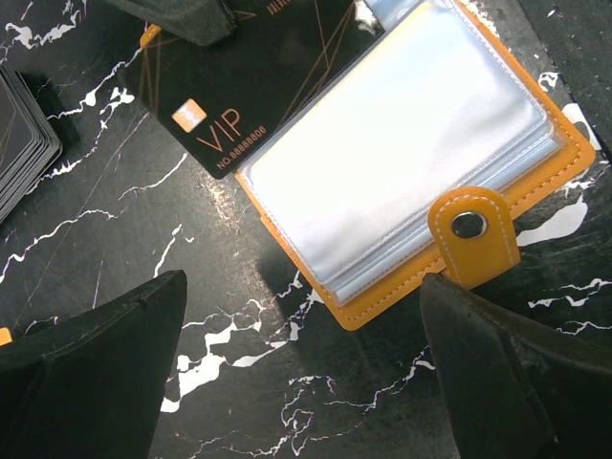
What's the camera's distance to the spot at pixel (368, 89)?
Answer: 14.3 cm
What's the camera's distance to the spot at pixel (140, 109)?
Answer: 19.3 cm
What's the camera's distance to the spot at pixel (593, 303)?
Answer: 13.4 cm
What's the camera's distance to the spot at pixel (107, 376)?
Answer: 9.1 cm
